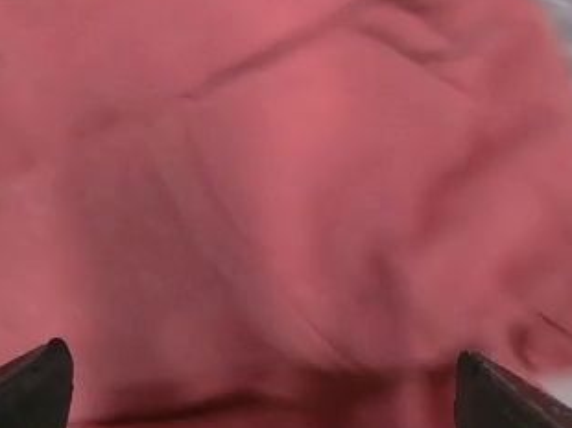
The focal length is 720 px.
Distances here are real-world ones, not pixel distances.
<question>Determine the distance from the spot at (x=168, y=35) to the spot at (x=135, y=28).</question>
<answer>0.008m.</answer>
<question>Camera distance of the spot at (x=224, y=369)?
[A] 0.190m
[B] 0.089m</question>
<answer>A</answer>
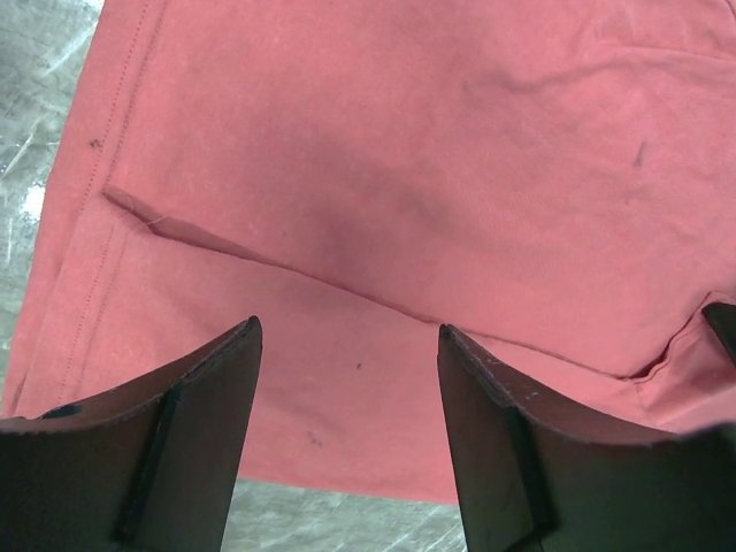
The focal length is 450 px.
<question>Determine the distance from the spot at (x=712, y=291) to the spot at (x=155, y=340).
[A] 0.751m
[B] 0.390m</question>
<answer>B</answer>
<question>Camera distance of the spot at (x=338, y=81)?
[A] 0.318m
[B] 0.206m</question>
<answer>B</answer>
